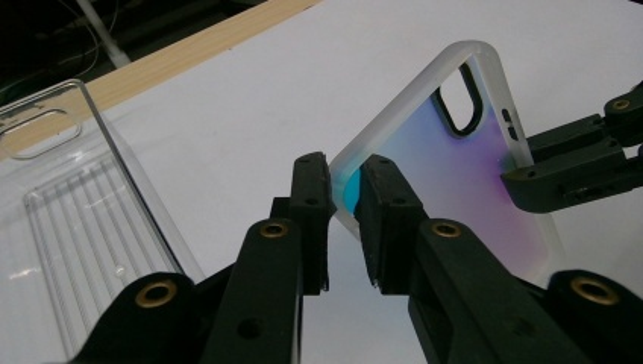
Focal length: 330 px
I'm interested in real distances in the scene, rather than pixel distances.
What's the as-the-crow-flies distance from pixel (x=229, y=26) to pixel (x=61, y=237)?
0.331 metres

If I'm looking through this camera, how far away is pixel (x=61, y=237)?
0.256 metres

How far does the camera sit from pixel (x=311, y=31)?
0.395 metres

Are the camera and pixel (x=229, y=26) separated by more than 0.2 metres? Write 1 for yes and 0 for no.
1

